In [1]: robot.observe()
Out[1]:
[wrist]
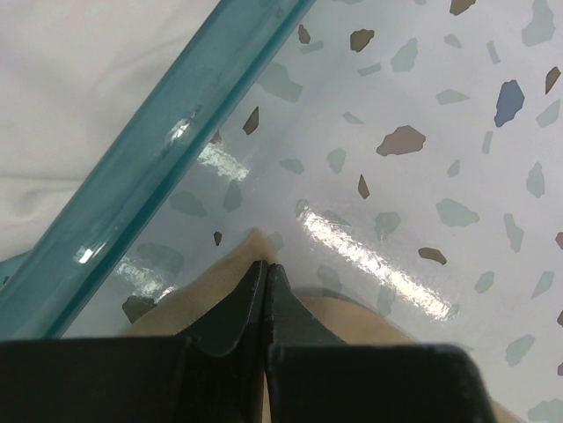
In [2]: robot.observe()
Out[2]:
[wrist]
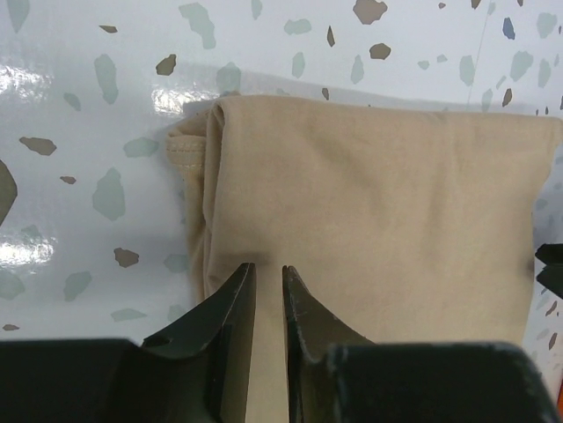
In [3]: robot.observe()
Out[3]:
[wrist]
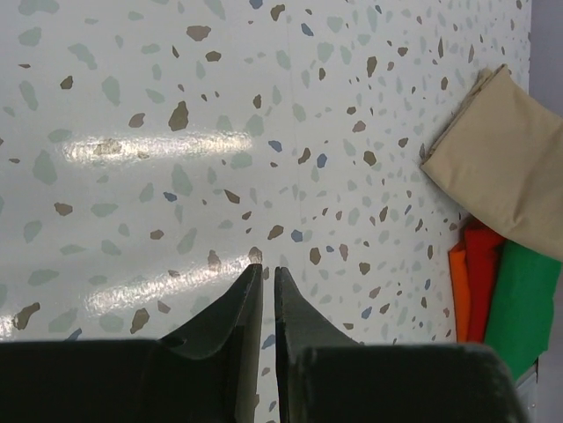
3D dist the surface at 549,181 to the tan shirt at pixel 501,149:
0.07m.
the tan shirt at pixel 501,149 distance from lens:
0.46m.
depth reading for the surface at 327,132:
0.36m.
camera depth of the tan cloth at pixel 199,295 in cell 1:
0.15m.
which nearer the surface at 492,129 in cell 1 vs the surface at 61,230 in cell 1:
The surface at 61,230 in cell 1.
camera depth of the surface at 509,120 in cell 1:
0.16m.
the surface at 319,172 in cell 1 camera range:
0.15m.
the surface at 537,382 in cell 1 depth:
0.16m.
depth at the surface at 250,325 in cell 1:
0.08m.
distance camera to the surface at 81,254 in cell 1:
0.07m.
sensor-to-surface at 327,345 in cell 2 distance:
0.07m.
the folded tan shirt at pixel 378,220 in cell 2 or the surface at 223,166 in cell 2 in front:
The surface at 223,166 in cell 2.
